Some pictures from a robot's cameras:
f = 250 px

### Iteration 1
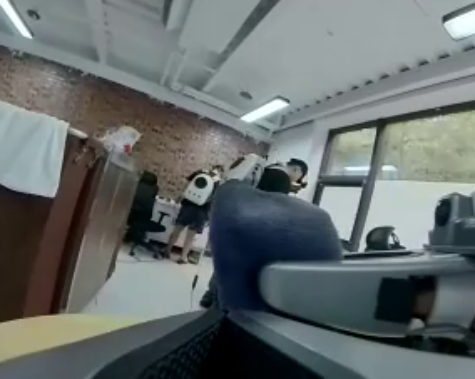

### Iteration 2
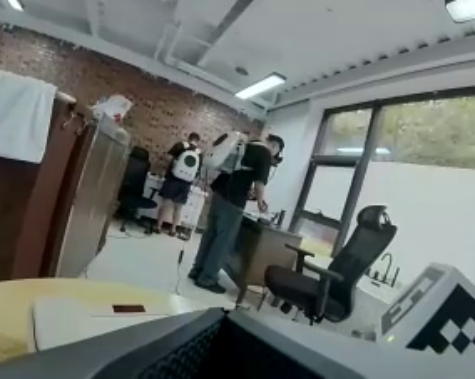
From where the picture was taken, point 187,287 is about 1.97 metres away.
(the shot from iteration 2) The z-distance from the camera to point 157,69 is 3.83 metres.
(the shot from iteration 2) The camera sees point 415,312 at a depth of 0.10 metres.
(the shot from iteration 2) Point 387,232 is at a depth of 1.34 metres.
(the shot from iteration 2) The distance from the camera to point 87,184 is 1.01 metres.
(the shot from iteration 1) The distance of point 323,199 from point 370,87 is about 1.65 metres.
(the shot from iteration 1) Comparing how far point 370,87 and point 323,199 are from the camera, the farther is point 323,199.
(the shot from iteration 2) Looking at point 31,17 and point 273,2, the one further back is point 31,17.
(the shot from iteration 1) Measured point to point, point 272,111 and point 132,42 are 2.24 metres apart.
